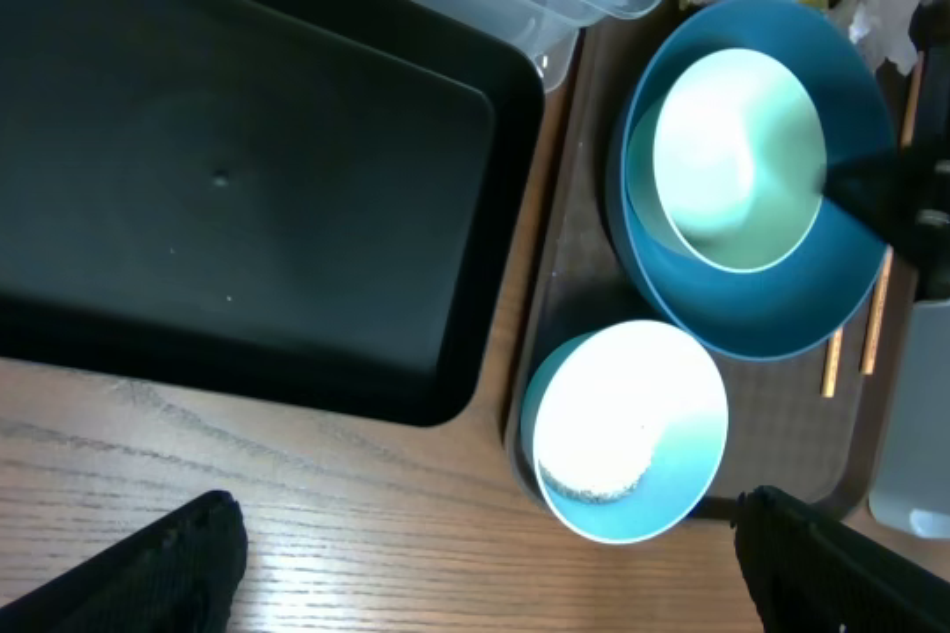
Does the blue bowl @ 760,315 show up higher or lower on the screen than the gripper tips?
In the picture, the blue bowl @ 760,315 appears higher than the gripper tips.
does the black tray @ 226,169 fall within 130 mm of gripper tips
Nope
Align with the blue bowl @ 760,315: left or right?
Should be right.
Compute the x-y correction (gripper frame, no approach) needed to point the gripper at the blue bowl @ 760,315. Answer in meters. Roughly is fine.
Move 0.17 m right and 0.08 m down.
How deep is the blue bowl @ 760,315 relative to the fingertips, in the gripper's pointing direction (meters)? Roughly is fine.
Looks like 0.25 m.
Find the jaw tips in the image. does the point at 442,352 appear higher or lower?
In the image, the point at 442,352 appears higher than the jaw tips.
